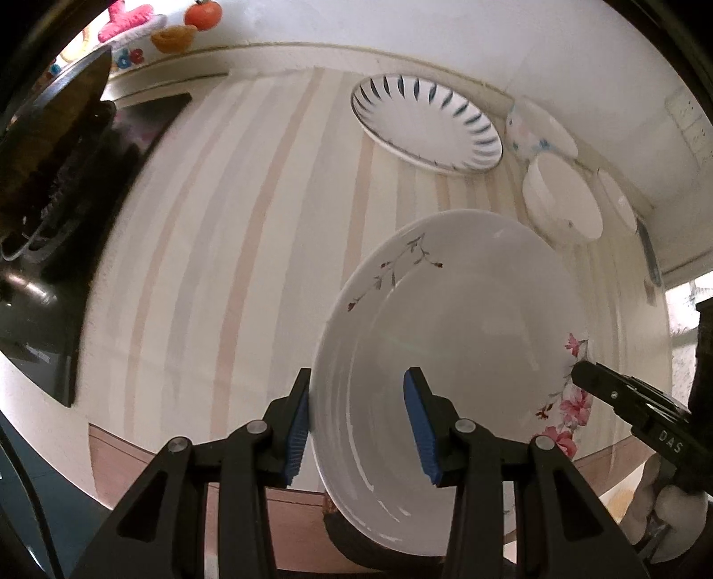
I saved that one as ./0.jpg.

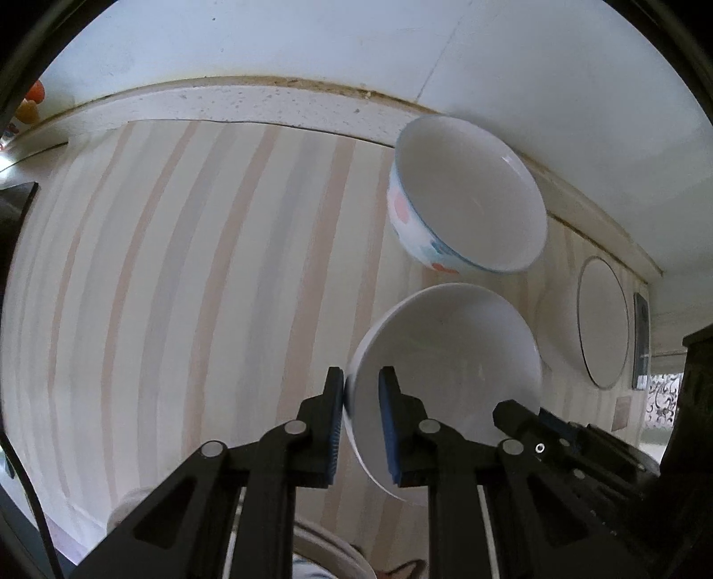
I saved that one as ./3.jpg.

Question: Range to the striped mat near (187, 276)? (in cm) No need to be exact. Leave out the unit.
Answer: 16

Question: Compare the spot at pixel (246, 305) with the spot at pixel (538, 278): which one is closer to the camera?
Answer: spot at pixel (246, 305)

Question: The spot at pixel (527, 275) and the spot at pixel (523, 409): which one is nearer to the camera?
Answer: spot at pixel (523, 409)

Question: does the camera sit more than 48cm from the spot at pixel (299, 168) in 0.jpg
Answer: No

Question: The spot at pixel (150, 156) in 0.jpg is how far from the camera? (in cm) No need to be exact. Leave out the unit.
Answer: 21

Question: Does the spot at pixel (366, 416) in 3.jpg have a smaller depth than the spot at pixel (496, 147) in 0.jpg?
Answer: Yes

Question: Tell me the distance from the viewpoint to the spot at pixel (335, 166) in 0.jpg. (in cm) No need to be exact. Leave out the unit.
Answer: 25

